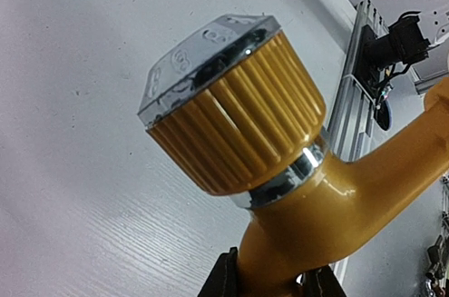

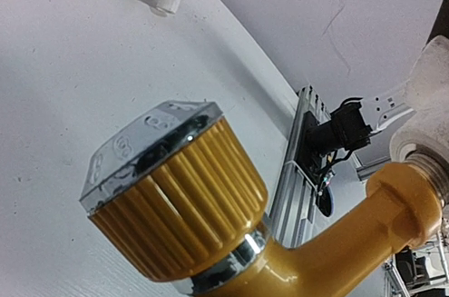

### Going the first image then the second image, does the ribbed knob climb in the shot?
No.

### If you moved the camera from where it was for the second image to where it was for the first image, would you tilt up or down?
Down.

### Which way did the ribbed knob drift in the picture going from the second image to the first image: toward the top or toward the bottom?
Toward the top.

